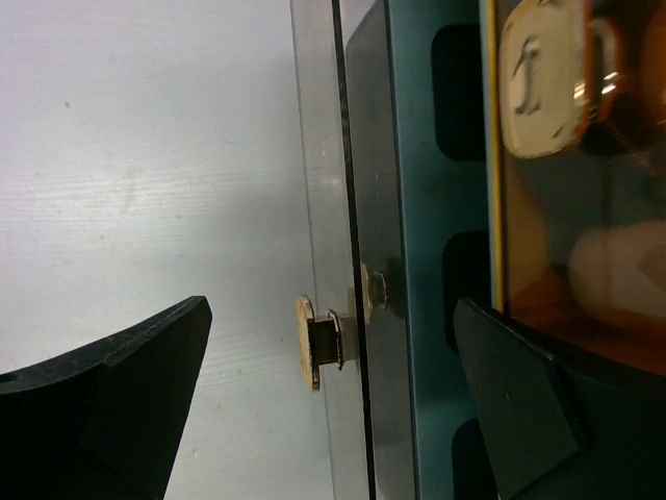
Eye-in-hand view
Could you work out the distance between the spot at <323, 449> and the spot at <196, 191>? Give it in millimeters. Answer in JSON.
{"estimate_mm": 210}

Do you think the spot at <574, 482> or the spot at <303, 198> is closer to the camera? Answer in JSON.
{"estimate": "spot at <574, 482>"}

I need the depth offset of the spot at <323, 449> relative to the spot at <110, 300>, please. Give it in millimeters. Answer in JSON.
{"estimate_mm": 45}

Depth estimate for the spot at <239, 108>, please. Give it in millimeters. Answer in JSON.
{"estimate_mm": 271}

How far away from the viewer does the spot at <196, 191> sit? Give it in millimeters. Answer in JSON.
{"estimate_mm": 269}

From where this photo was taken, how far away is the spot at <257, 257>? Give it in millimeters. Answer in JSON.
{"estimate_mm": 283}

